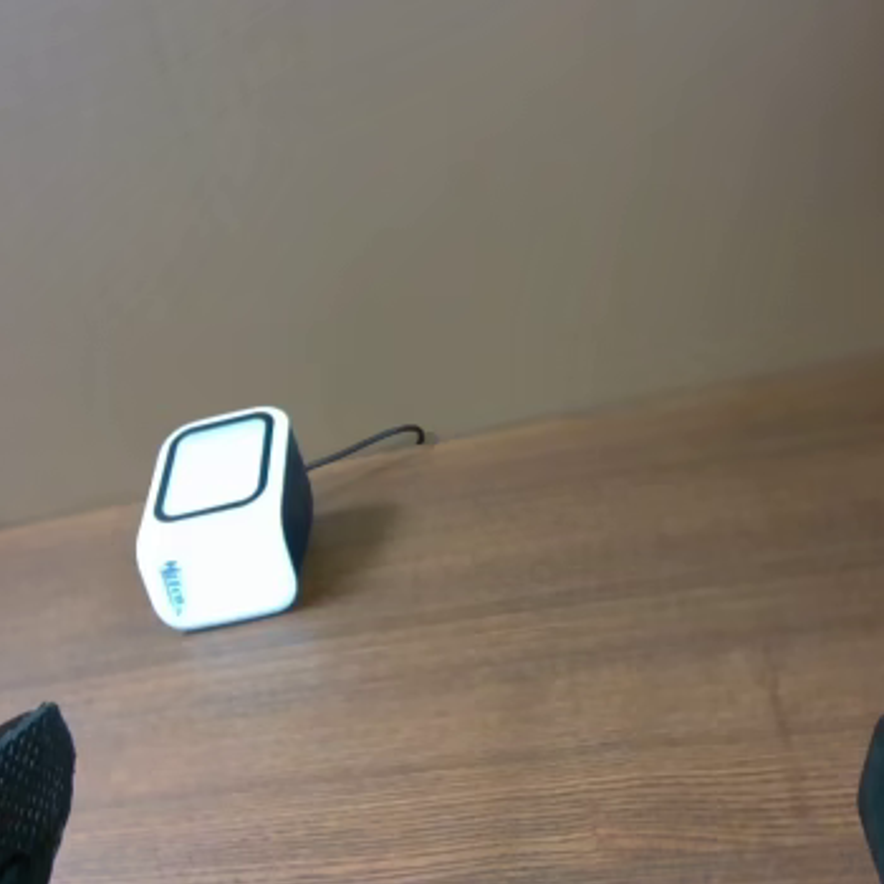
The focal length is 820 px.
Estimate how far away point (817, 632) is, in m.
0.359
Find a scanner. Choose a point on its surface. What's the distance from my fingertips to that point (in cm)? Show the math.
Where the fingertips would meet: pixel (465, 753), depth: about 9.5 cm
Scanner: pixel (228, 516), depth: about 46.7 cm
Forward = object depth - fingertip depth = 46.7 - 9.5 = 37.2 cm
Right of the fingertips: about -13.6 cm
Down from the fingertips: about 0.2 cm
Straight-line distance = sqrt(forward^2 + right^2 + down^2) = sqrt(37.2^2 + (-13.6)^2 + 0.2^2) = 39.6 cm
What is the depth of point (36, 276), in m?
0.613
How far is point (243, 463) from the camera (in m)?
0.499
